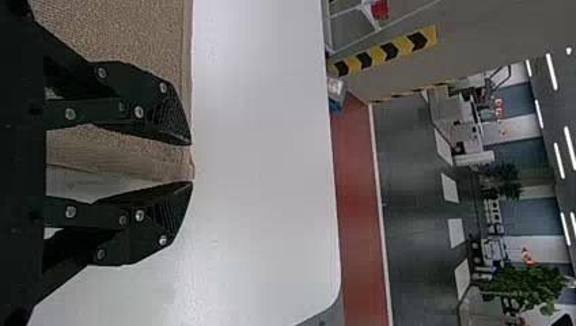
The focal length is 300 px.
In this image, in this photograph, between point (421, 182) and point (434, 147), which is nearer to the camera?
point (421, 182)

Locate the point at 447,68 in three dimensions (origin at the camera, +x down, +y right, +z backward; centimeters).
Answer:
(-72.0, 119.9, -226.4)

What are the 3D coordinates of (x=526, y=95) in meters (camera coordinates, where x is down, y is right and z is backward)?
(-2.503, 8.871, -11.078)

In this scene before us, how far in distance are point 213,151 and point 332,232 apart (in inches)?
8.36

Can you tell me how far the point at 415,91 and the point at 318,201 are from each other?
2.60 m

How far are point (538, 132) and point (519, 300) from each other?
741.3cm

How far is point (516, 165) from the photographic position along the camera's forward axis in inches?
453.00

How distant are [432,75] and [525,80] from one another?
11869 mm

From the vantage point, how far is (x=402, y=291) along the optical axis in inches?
120.50

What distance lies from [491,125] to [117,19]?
557.58 inches

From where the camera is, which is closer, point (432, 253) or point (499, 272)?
point (432, 253)

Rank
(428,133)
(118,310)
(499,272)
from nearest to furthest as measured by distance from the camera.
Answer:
(118,310), (428,133), (499,272)

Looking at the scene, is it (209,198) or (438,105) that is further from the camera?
(438,105)

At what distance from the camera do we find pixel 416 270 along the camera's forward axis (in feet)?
11.64

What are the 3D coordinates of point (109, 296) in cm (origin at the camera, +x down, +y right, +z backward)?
(8.4, -11.3, -18.1)

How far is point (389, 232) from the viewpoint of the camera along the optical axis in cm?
300.2

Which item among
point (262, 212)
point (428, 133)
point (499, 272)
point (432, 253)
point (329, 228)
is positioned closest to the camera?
point (262, 212)

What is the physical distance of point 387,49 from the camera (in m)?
2.06

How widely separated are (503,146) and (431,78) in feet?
38.88

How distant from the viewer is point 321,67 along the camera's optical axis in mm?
447

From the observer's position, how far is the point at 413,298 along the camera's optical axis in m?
3.33

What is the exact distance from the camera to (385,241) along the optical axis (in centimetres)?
287.7

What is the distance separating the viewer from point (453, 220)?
244.52 inches
